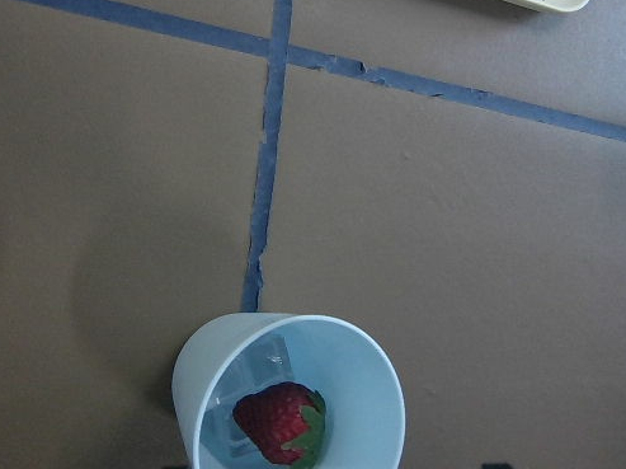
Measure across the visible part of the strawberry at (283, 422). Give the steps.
Actual size ~ 4.1 cm
Opposite edges: (234, 410), (323, 433)
Size in the image = sqrt((323 - 234)**2 + (433 - 410)**2) = 92 px
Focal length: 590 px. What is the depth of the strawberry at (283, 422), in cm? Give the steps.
Distance from the camera = focal length * actual size / size in the image = 590 * 4.1 / 92 = 26.3 cm
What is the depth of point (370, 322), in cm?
30.1
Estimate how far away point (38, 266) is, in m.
0.242
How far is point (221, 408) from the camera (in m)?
0.259
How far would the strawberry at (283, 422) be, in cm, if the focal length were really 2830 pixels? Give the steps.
Distance from the camera = focal length * actual size / size in the image = 2830 * 4.1 / 92 = 126.1 cm
